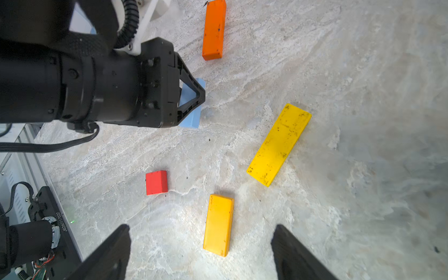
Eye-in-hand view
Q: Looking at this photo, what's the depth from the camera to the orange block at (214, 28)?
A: Around 27 cm.
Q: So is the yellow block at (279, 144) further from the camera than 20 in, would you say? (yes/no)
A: No.
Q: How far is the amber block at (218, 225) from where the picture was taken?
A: Around 22 cm.
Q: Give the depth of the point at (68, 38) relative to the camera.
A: Around 9 cm.
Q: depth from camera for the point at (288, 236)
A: Around 9 cm.
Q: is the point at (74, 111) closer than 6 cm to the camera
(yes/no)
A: No.
